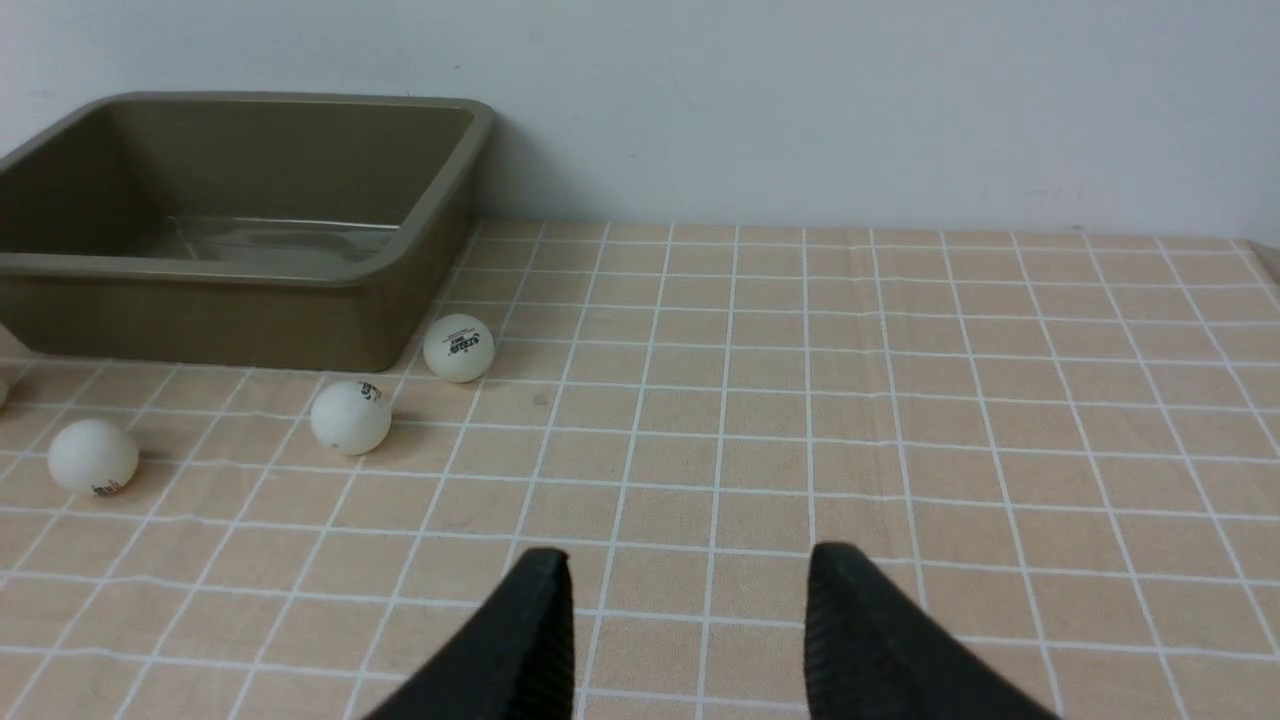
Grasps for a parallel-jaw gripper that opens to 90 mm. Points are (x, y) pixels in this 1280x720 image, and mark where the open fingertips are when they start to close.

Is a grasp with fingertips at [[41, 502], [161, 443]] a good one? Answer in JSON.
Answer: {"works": true}

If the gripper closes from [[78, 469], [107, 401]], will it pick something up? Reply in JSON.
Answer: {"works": false, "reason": "finger_hits_object"}

